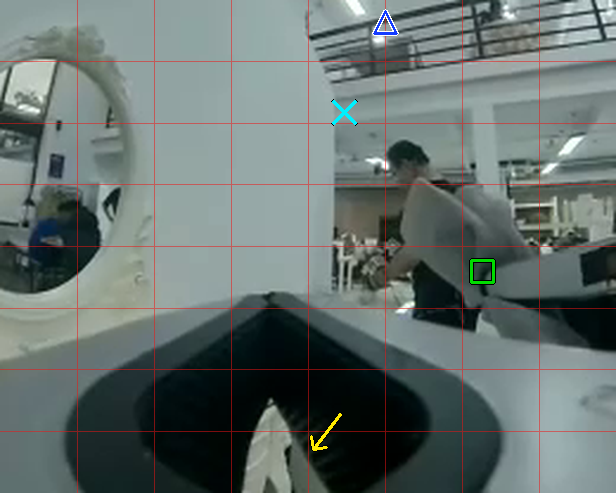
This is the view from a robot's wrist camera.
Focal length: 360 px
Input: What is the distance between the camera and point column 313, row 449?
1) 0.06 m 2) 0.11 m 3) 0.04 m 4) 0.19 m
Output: 2
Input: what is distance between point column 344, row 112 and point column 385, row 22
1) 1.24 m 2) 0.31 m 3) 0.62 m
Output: 1
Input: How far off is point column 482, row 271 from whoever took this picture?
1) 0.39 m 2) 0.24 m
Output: 2
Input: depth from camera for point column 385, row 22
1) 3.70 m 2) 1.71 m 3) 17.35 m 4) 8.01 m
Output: 1
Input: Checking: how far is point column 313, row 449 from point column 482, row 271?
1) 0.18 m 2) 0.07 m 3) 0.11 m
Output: 1
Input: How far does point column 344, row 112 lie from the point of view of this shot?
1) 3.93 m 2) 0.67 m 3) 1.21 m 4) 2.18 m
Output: 1
